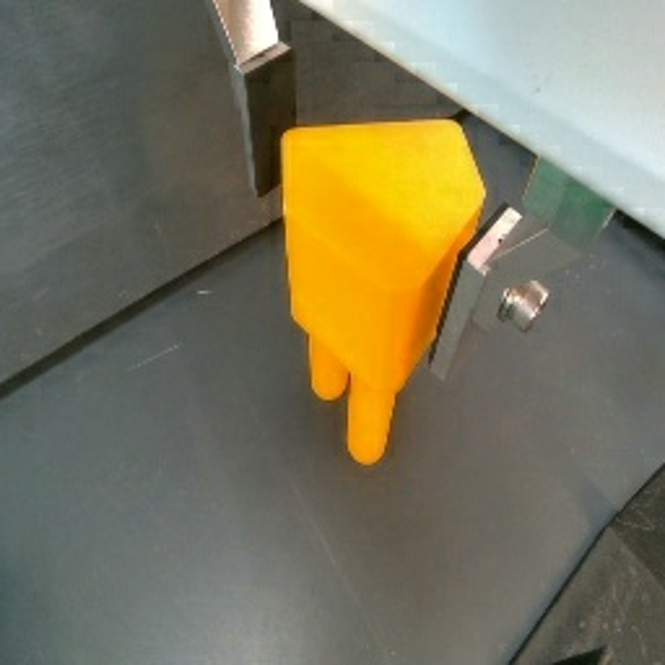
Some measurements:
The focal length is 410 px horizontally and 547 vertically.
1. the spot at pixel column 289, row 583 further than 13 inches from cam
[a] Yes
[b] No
[b] No
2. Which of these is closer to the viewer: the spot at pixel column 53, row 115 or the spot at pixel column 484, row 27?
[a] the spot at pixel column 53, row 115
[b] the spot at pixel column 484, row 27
[b] the spot at pixel column 484, row 27
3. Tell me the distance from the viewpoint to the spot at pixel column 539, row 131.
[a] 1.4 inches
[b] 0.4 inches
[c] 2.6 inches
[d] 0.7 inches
[c] 2.6 inches
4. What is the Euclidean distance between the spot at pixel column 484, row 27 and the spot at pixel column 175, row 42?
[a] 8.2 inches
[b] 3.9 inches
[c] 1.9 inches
[a] 8.2 inches
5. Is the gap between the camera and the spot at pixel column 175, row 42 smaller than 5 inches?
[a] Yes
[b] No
[b] No
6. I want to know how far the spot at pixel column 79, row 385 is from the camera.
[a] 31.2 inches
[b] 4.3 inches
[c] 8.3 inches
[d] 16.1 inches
[c] 8.3 inches
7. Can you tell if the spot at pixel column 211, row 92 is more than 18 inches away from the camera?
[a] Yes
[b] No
[b] No
